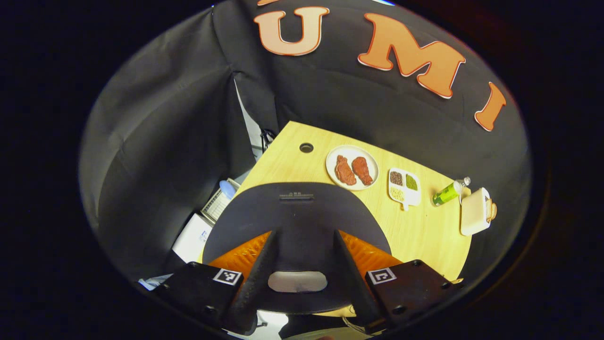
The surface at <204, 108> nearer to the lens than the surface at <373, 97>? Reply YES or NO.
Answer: NO
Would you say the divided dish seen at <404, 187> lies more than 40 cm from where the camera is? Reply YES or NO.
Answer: YES
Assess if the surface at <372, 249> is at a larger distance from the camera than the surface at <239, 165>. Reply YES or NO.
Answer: NO
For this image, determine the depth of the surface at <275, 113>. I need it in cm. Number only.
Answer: 89.7
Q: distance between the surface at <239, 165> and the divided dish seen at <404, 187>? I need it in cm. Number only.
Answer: 117.8
